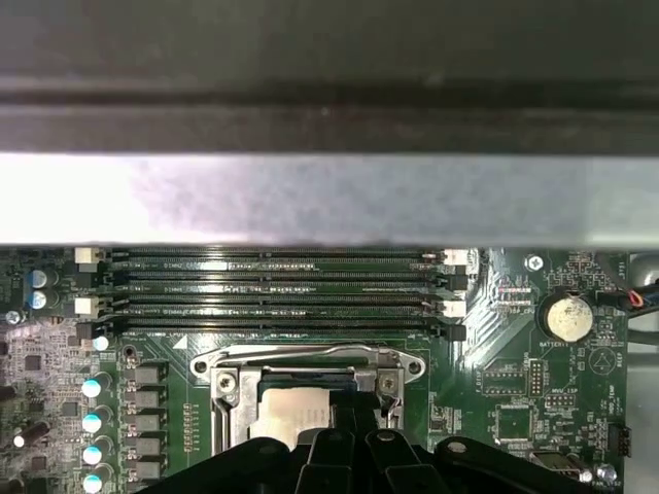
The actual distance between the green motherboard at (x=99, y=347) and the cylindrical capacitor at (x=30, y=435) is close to 0.049 m.
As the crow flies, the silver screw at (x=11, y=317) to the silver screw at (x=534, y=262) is 0.234 m.
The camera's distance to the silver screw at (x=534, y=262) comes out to 0.181 m.
